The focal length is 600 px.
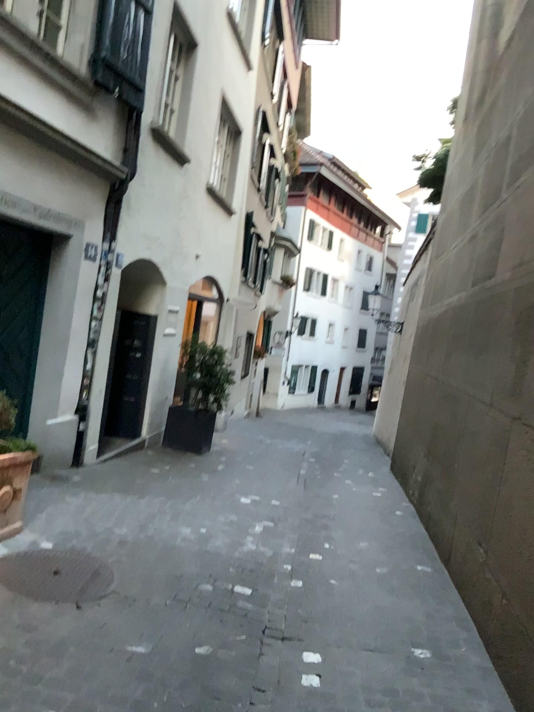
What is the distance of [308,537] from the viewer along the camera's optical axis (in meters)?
4.97

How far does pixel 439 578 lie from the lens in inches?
171

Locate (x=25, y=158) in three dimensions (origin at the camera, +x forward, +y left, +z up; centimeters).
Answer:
(466, 188, 148)

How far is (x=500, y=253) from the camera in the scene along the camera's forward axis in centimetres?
469

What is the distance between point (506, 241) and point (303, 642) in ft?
10.6

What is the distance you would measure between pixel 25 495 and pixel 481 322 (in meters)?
3.94

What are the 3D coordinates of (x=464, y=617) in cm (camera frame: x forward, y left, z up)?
(369, -123, -167)

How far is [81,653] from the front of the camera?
2613 mm

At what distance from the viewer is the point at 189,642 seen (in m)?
2.89

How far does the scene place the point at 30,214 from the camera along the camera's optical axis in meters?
4.75

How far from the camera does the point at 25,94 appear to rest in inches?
171

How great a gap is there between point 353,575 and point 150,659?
190 centimetres

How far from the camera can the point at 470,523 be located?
13.4 ft

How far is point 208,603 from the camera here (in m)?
3.38

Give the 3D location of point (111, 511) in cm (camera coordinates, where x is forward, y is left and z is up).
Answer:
(472, 122, -129)

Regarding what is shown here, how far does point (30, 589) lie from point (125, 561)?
72 centimetres
